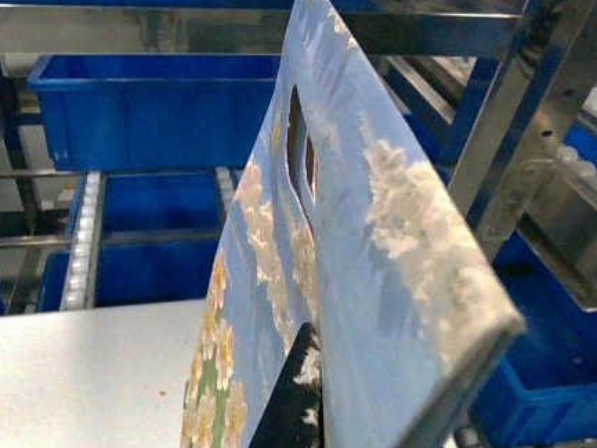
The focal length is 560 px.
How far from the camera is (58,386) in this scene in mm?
530

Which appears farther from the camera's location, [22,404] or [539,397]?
[539,397]

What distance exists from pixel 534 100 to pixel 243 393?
1.564 feet

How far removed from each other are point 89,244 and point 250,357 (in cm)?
70.9

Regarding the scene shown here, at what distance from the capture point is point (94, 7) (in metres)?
0.368

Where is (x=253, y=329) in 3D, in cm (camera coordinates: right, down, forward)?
(-1.2, 2.7, 14.4)

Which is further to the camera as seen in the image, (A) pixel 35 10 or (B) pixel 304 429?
(A) pixel 35 10

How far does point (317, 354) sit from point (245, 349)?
0.225 ft

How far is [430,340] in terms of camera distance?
61 millimetres

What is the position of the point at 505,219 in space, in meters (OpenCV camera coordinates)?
(0.230, -0.006, 0.634)

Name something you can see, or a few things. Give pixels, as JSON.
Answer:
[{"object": "bag", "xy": [354, 263]}]

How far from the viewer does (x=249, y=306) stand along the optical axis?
0.152m

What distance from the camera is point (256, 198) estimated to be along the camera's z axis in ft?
0.570

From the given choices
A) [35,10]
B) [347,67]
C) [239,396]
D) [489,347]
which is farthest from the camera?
[35,10]

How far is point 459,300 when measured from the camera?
60 mm

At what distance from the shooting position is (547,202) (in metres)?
0.623

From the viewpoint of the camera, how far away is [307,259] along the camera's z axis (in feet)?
0.356

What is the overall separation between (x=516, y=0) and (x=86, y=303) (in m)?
0.578
